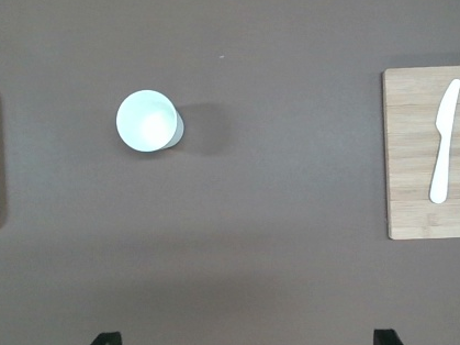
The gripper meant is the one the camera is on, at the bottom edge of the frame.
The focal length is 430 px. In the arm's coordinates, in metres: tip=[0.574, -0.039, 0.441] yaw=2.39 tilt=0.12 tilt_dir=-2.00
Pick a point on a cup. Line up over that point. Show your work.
Cup: pixel (149, 123)
Spot straight below the gripper: (278, 225)
Gap right in the image ≈ -0.166 m
Gap up in the image ≈ 0.140 m
Image right, in the arm's axes = (cos(yaw), sin(yaw)) = (cos(2.39), sin(2.39)) = (-0.731, 0.683)
Image up, in the arm's axes = (-sin(yaw), cos(yaw)) = (-0.683, -0.731)
Move = gap right * image right + gap up * image up = -0.166 * (-0.731, 0.683) + 0.140 * (-0.683, -0.731) = (0.026, -0.216) m
New position = tip + move = (0.574, -0.039) + (0.026, -0.216) = (0.600, -0.255) m
Distance to move = sqrt(0.026^2 + (-0.216)^2) = 0.218 m
Lined up already (within 0.02 m)? 0.218 >= 0.02, so no
